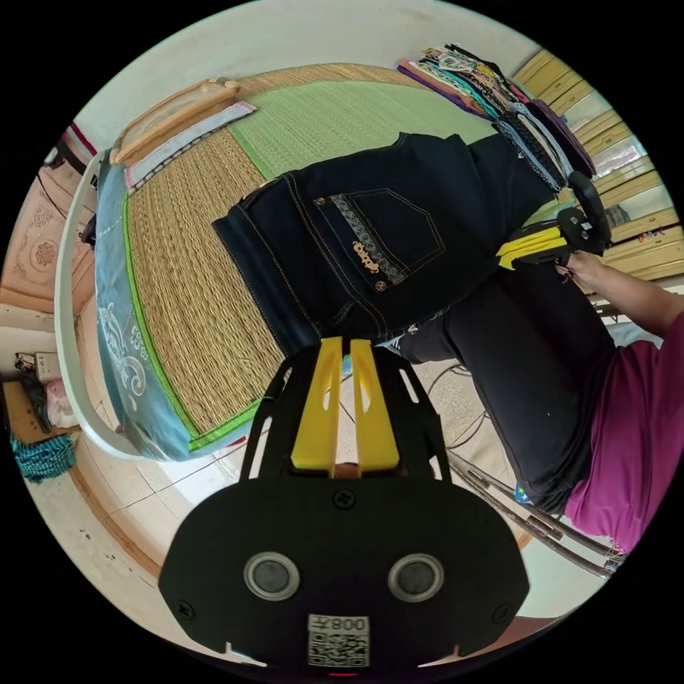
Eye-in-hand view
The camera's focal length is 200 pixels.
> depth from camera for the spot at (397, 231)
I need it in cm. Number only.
28.1
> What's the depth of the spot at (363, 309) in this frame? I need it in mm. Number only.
263
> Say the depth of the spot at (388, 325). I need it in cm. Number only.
27.2
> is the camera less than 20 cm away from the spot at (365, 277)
no
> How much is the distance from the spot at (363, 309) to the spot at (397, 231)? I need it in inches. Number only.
5.7
